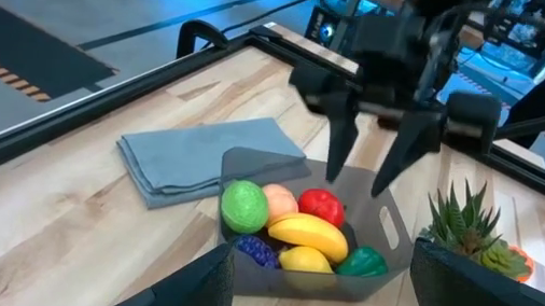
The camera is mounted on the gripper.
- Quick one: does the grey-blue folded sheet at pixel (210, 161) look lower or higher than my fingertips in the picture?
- Higher.
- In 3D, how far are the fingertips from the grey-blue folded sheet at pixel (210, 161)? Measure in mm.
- 368 mm.
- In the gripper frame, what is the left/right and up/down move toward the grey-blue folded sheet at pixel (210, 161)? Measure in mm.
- 113 mm left, then 56 mm down.
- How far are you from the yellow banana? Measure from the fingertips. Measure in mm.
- 250 mm.
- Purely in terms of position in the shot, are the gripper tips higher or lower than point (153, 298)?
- Higher.
